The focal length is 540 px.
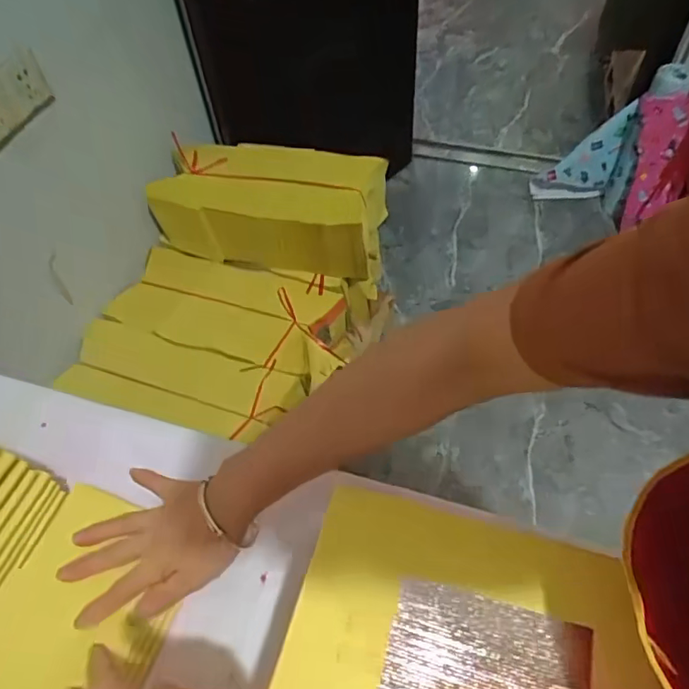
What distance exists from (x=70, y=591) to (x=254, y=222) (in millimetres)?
879

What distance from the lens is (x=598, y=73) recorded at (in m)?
2.447

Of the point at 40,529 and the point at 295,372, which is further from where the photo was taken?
the point at 295,372

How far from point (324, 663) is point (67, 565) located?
0.238m

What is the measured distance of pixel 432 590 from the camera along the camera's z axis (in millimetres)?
311

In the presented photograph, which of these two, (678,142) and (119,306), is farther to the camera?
(678,142)

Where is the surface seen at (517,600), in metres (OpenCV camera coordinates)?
(0.099, 0.146, 0.306)

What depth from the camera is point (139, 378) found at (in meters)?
1.106

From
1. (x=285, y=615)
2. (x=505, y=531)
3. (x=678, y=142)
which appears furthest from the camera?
(x=678, y=142)

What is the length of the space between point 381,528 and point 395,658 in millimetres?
70

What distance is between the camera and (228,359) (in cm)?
109.1

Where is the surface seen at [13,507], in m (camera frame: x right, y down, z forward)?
(-0.256, 0.127, 0.414)

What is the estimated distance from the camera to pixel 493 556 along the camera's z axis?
32.0cm

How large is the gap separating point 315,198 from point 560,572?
983mm

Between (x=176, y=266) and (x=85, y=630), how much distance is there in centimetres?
101.2

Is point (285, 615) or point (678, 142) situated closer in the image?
point (285, 615)

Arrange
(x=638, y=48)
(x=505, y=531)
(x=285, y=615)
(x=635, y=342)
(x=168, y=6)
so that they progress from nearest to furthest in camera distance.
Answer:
1. (x=635, y=342)
2. (x=505, y=531)
3. (x=285, y=615)
4. (x=168, y=6)
5. (x=638, y=48)

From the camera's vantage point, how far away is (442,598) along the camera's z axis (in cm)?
30.9

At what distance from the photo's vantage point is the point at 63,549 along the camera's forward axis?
42.3cm

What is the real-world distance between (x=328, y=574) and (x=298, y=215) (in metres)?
0.931

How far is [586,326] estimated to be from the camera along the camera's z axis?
26.9 centimetres

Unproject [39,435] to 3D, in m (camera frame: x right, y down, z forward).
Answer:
(-0.291, 0.087, 0.511)

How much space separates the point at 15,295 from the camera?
194.7cm
